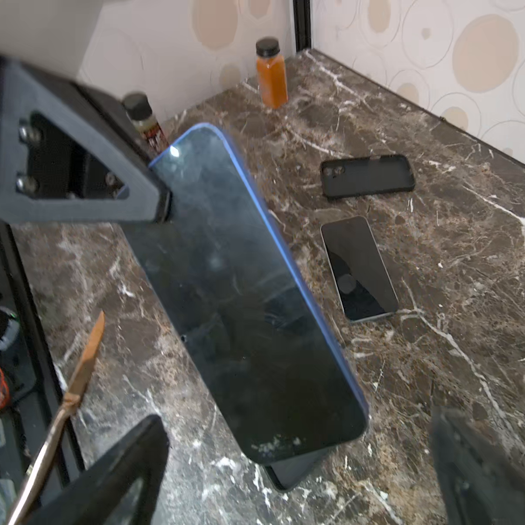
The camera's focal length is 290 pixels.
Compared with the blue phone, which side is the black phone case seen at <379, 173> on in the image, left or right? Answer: right
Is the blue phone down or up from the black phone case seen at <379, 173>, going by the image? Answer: down
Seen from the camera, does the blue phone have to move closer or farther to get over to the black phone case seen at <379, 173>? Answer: farther
